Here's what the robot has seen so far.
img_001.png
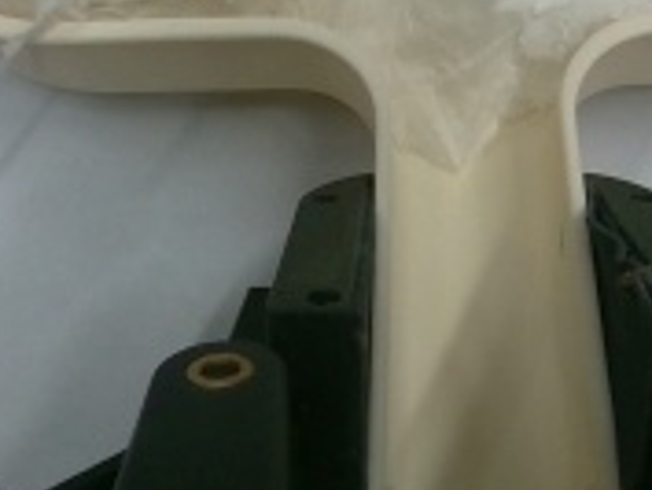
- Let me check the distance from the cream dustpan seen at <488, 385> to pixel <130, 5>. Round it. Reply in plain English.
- roughly 7 centimetres
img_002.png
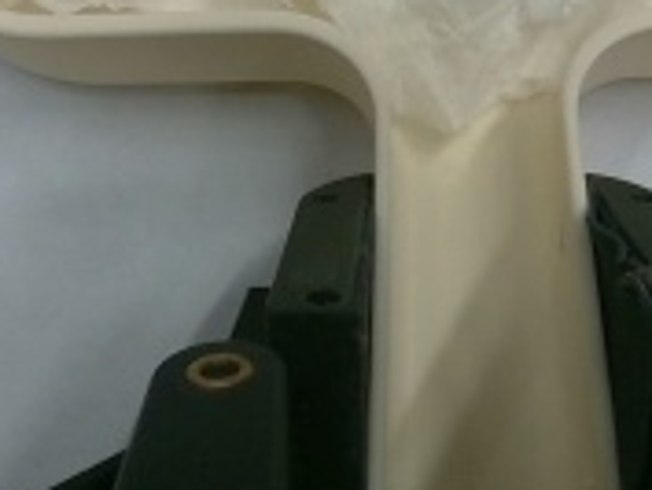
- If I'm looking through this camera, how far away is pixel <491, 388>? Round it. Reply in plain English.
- It's about 9 centimetres away.
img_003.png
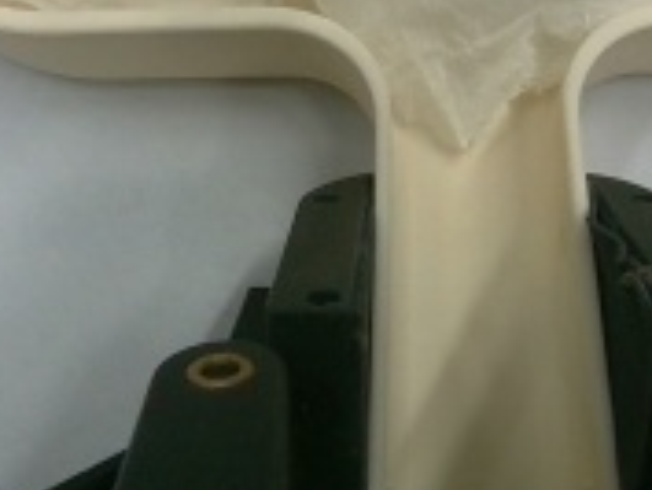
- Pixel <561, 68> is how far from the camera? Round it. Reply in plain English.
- Maybe 10 centimetres.
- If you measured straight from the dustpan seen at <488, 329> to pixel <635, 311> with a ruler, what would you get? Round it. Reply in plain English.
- Around 2 centimetres.
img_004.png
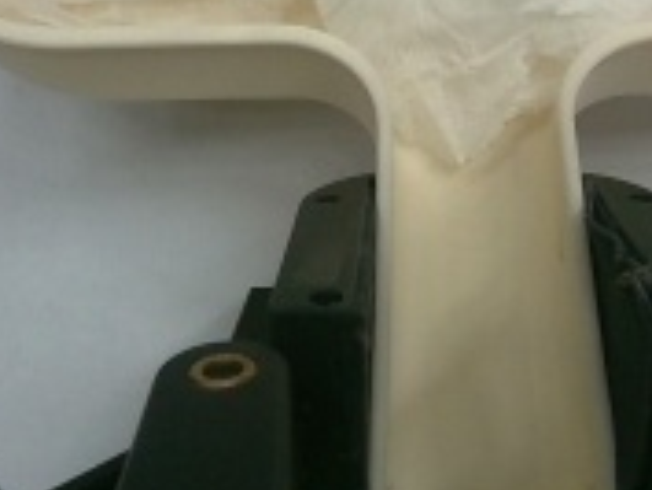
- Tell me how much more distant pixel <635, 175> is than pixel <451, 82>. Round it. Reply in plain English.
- Roughly 4 centimetres.
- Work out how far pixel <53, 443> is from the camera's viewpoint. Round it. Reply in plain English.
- Close to 14 centimetres.
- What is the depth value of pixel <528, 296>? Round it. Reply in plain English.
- I'd say 10 centimetres.
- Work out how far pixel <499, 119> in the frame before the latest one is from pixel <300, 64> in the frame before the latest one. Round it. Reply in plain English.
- I'd say 3 centimetres.
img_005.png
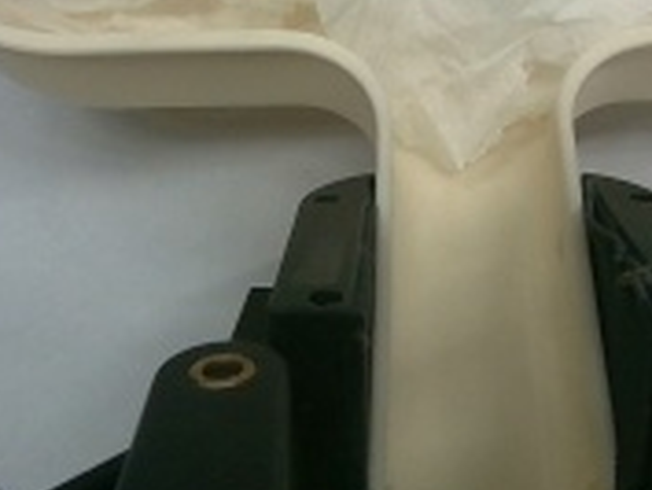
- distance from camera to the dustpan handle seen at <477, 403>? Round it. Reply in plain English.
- The camera is 9 centimetres from the dustpan handle seen at <477, 403>.
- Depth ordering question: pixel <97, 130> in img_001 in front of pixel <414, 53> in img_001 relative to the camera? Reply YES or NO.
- NO
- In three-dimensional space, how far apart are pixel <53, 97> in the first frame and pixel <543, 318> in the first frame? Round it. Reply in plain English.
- Straight line: 9 centimetres.
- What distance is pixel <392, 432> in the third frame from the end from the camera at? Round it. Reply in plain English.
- Maybe 9 centimetres.
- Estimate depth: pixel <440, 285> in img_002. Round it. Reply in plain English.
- That's 10 centimetres.
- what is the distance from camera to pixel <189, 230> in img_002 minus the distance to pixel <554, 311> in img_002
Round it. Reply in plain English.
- Just about 3 centimetres.
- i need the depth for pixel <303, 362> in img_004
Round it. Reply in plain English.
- 7 centimetres or so.
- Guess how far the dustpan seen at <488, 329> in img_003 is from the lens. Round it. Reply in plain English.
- About 9 centimetres from the camera.
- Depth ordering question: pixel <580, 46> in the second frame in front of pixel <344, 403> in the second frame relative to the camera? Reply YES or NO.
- NO
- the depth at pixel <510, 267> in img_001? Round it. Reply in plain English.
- It's about 10 centimetres away.
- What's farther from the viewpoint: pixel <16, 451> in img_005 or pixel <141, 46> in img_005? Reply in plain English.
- I think pixel <16, 451> in img_005.
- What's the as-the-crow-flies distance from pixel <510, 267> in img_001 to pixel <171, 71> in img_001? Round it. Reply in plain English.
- Approximately 5 centimetres.
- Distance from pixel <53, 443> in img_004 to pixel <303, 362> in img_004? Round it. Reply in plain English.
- approx 9 centimetres
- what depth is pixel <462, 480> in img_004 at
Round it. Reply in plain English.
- Around 9 centimetres.
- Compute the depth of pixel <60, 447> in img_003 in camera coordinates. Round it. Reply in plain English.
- I'd say 12 centimetres.
